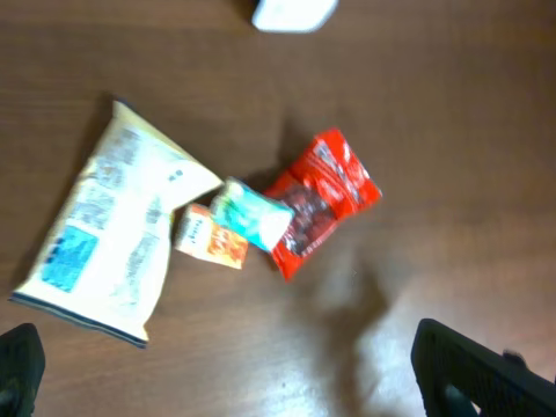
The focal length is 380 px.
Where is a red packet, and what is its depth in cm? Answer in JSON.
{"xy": [326, 187], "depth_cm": 43.9}
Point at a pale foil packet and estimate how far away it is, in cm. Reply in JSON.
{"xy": [96, 276], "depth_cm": 36.8}
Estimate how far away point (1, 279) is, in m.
0.368
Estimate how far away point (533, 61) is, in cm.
61.1
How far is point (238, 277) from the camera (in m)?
0.445
